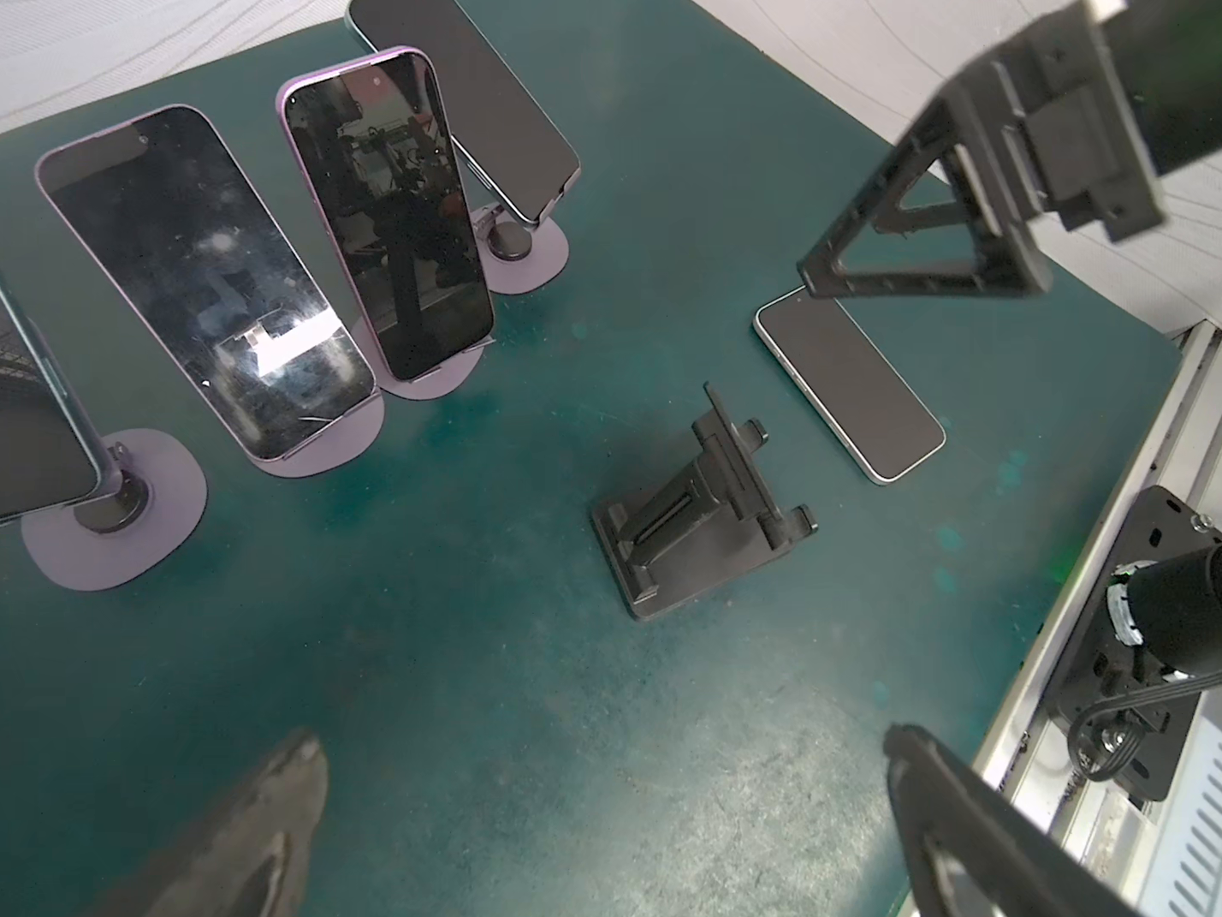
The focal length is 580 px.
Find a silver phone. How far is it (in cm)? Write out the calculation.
Pixel: (867, 405)
Endpoints: (784, 295), (916, 466)
Span in the image = √((916 - 784)² + (466 - 295)²) = 216 px
True span ≈ 14.8 cm
Distance = focal length × true span / span in the image = 580 × 14.8 / 216 = 39.7 cm
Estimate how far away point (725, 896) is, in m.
0.278
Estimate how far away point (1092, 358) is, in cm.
47.0
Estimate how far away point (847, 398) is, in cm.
40.9
